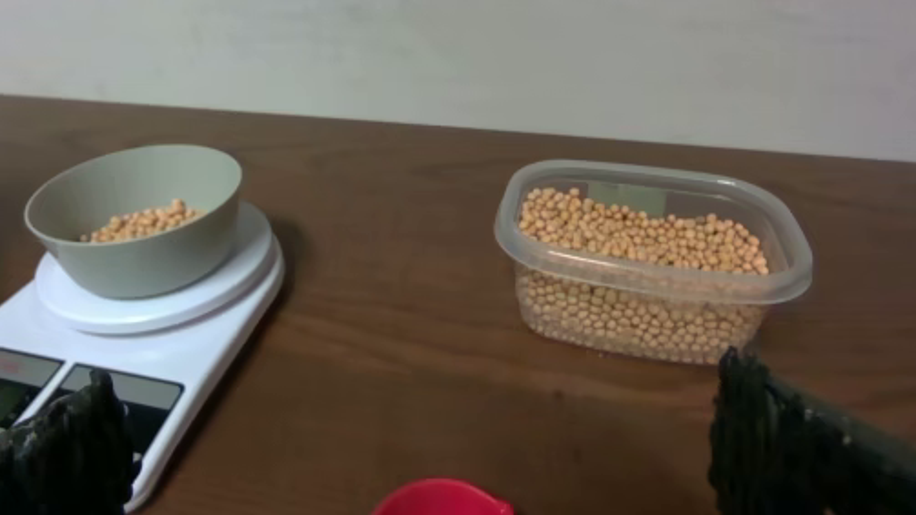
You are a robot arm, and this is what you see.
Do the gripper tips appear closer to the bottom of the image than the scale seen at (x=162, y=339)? yes
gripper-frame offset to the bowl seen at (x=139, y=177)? left 180 mm, then down 68 mm, then forward 296 mm
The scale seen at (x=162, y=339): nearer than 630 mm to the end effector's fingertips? yes
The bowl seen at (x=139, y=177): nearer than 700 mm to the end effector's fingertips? yes
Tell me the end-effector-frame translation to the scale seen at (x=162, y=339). left 135 mm, then down 125 mm, then forward 195 mm
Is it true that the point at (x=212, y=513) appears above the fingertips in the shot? no
